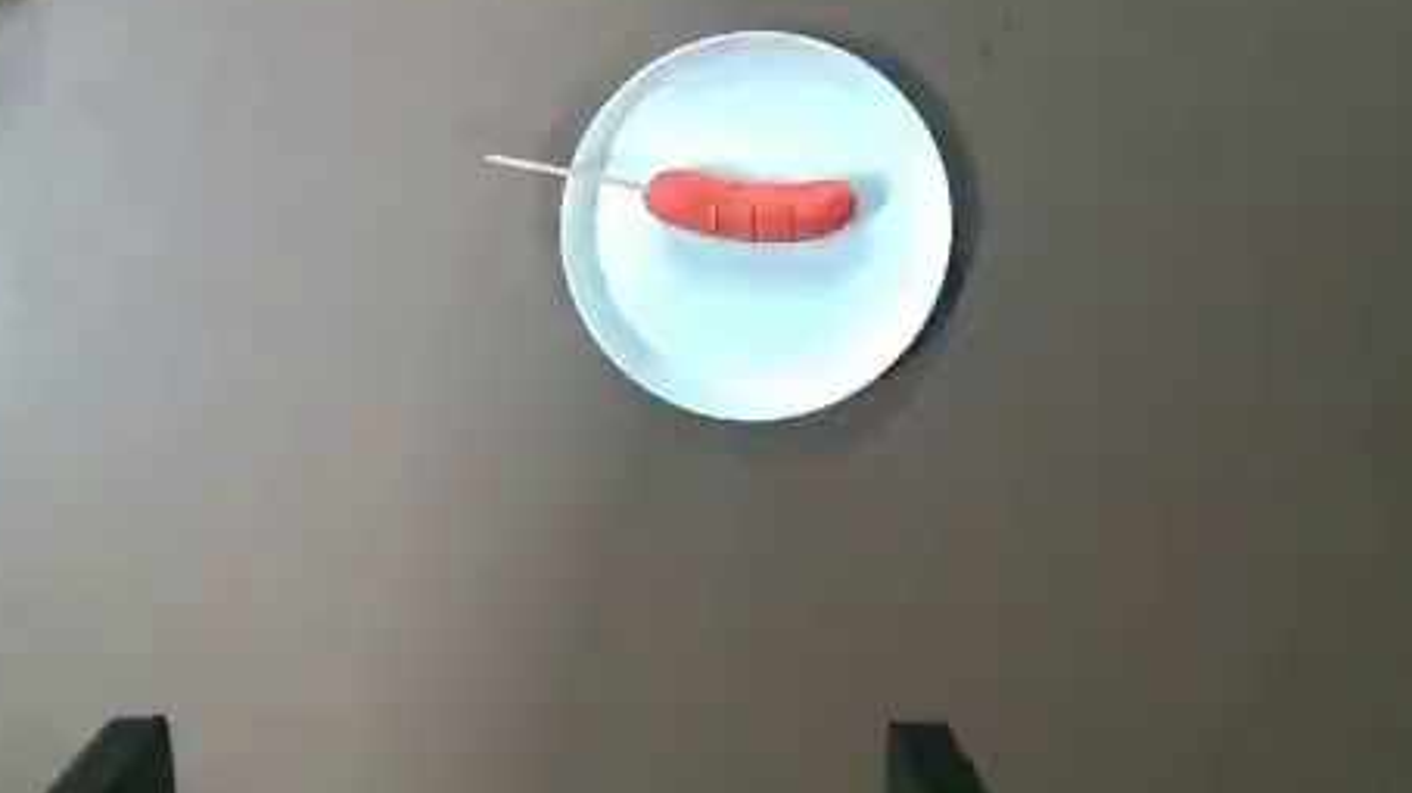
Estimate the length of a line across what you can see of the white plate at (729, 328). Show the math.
Actual span ≈ 18.4 cm
Edge pixels: (757, 32), (757, 418)
Span in the image = 418 - 32 = 386 px
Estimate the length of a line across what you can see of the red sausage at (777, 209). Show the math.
Actual span ≈ 9.6 cm
Edge pixels: (644, 199), (852, 215)
Span in the image = √((852 - 644)² + (215 - 199)²) = 209 px
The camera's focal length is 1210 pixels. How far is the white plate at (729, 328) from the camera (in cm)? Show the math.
Depth = focal length · actual span / span in the image = 1210 · 18.4 / 386 = 57.7 cm
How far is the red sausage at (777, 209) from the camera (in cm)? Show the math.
Depth = focal length · actual span / span in the image = 1210 · 9.6 / 209 = 55.6 cm
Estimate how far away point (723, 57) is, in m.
0.56
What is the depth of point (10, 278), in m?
0.61
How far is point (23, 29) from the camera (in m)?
0.58
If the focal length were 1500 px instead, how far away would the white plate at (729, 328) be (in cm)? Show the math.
Depth = focal length · actual span / span in the image = 1500 · 18.4 / 386 = 71.5 cm
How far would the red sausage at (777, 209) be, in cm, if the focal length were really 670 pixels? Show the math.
Depth = focal length · actual span / span in the image = 670 · 9.6 / 209 = 30.8 cm
